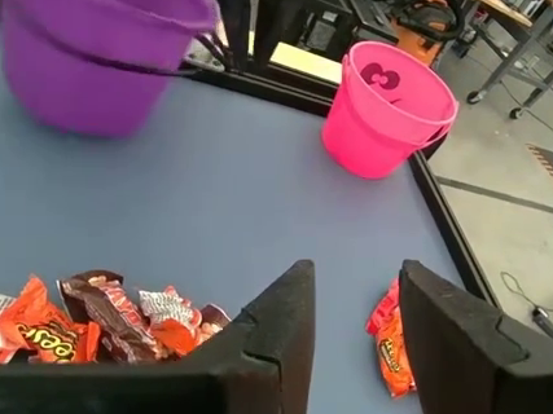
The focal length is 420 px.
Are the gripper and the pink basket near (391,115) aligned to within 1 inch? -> no
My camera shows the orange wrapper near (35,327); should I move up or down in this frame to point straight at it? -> down
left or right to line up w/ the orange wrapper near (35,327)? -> left
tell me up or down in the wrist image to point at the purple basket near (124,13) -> up
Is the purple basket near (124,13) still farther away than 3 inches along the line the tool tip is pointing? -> yes
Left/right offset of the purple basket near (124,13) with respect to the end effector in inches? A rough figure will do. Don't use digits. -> five inches to the left
